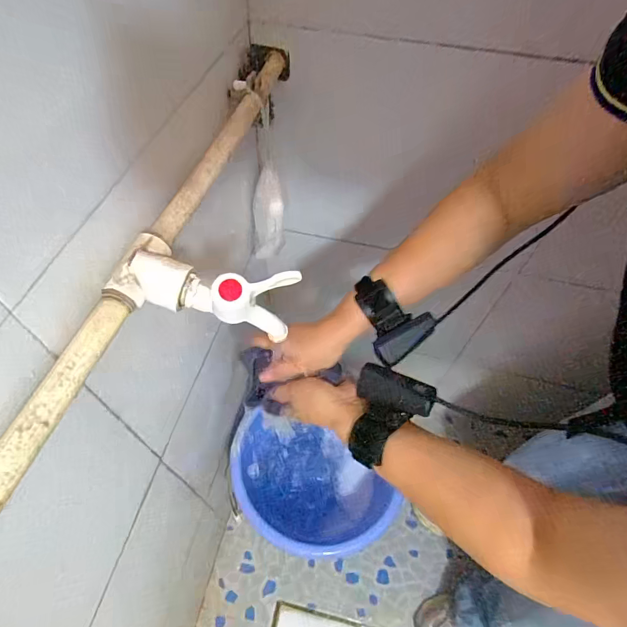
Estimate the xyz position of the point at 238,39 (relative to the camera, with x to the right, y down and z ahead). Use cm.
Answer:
(-8.6, -30.8, 45.0)

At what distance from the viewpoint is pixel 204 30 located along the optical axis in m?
0.416

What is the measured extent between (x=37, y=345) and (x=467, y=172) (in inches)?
21.72

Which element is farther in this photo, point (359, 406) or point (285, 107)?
point (285, 107)

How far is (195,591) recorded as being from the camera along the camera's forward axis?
83.9 cm

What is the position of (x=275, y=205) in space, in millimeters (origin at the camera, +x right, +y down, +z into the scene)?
(-55, -151, 549)

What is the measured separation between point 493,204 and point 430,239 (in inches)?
2.44

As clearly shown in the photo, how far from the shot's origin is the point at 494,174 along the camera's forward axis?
369mm

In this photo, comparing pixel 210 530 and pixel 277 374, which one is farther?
pixel 210 530

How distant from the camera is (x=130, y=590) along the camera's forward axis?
80.5 centimetres

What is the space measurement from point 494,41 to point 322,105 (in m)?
0.203

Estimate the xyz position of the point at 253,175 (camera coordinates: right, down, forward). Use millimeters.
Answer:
(-86, -196, 560)

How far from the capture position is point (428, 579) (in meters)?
0.899

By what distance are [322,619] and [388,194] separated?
90.3 centimetres

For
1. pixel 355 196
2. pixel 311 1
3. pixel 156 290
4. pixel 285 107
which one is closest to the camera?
pixel 156 290

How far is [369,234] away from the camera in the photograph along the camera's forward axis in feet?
2.184

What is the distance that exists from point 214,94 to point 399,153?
0.835 ft

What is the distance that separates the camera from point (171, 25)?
394 mm

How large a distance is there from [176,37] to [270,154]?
0.153 m

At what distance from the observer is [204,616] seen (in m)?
0.816

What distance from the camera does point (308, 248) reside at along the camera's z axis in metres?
0.715

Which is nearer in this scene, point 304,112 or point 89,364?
point 89,364

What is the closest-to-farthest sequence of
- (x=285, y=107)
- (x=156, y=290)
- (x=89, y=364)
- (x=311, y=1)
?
(x=89, y=364), (x=156, y=290), (x=311, y=1), (x=285, y=107)
